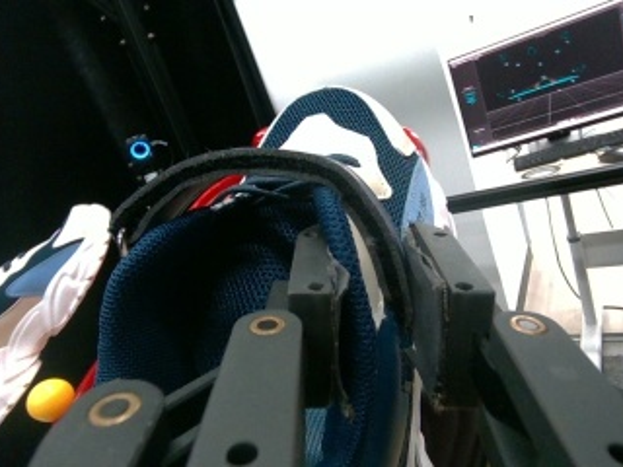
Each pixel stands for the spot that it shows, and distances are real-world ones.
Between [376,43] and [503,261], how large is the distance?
100.3 cm

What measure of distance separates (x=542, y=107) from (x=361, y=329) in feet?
5.234

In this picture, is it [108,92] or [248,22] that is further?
[248,22]

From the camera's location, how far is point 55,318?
36.0 cm

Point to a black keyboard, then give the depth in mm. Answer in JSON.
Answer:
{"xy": [586, 146], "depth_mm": 1296}

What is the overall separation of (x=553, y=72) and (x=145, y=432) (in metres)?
1.639

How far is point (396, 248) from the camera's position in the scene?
95 mm

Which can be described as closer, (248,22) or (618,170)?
(618,170)

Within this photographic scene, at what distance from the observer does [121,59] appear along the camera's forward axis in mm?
1453

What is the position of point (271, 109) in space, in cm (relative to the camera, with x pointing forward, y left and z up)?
(170.3, 15.7, 49.5)

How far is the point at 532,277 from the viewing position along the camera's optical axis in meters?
2.041

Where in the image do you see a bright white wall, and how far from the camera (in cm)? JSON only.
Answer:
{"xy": [363, 49], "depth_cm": 157.4}

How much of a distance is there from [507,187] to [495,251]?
730 millimetres

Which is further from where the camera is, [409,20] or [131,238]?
[409,20]

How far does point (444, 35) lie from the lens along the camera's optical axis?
4.719 feet

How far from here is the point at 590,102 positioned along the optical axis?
1.349 m

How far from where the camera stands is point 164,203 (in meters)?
0.121

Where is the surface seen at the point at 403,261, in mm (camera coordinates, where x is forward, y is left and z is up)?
(99, -22, -7)

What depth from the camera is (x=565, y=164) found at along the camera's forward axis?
3.978ft
